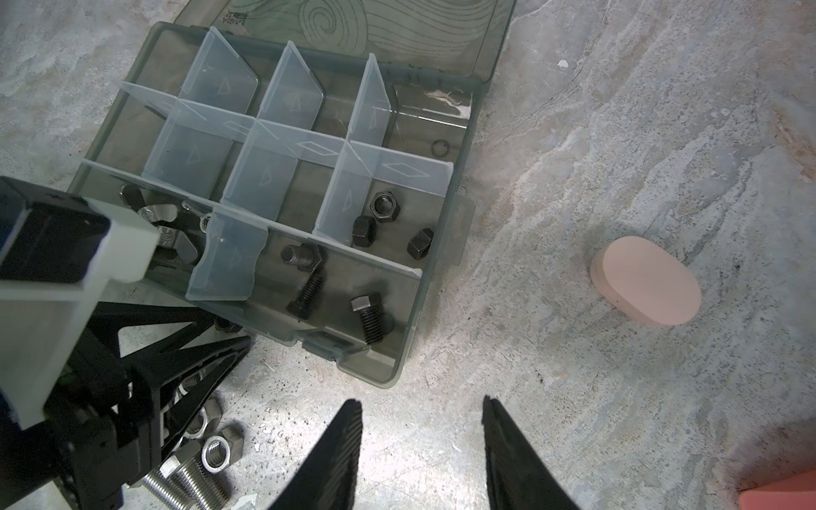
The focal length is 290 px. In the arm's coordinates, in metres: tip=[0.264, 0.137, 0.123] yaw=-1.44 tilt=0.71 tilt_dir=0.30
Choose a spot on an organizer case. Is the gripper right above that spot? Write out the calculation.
Organizer case: at (404, 340)
Going straight down, the gripper lands at: (438, 364)
Gap right in the image ≈ -0.017 m
Gap up in the image ≈ 0.018 m
Image right, in the arm's axes = (cos(yaw), sin(yaw)) = (cos(-1.44), sin(-1.44)) = (0.130, -0.991)
Image up, in the arm's axes = (-sin(yaw), cos(yaw)) = (0.991, 0.130)
Move = gap right × image right + gap up × image up = -0.017 × (0.130, -0.991) + 0.018 × (0.991, 0.130) = (0.016, 0.019) m
Goal = tip + move = (0.264, 0.137) + (0.016, 0.019) = (0.280, 0.156) m
Distance to move = √(0.016² + 0.019²) = 0.025 m
Lined up (within 0.02 m)? 0.025 ≥ 0.02, so no
